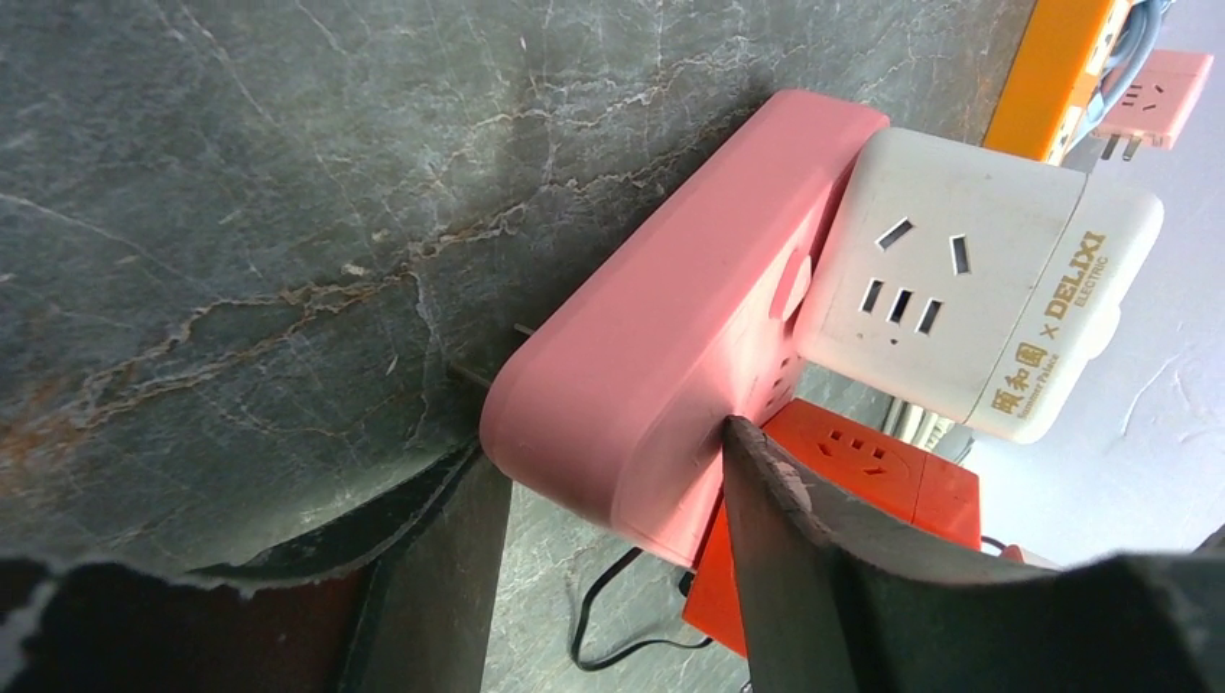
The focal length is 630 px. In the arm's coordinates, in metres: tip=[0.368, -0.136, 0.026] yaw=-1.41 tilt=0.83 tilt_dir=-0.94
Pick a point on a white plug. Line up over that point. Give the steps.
White plug: pixel (988, 246)
Where the gripper would land: (614, 426)
Error right in the picture ≈ 0.059 m
Error up in the picture ≈ 0.044 m
Picture right, in the arm's axes = (cos(yaw), sin(yaw)) = (cos(-1.41), sin(-1.41)) = (0.160, -0.987)
Picture up, in the arm's axes = (-sin(yaw), cos(yaw)) = (0.987, 0.160)
Move = error right · picture right + error up · picture up = 0.059 · (0.160, -0.987) + 0.044 · (0.987, 0.160) = (0.053, -0.051) m
New position = tip + move = (0.368, -0.136) + (0.053, -0.051) = (0.421, -0.187) m
Length of the move = √(0.053² + (-0.051)²) = 0.074 m
Already lined up (within 0.02 m)? 0.074 ≥ 0.02, so no
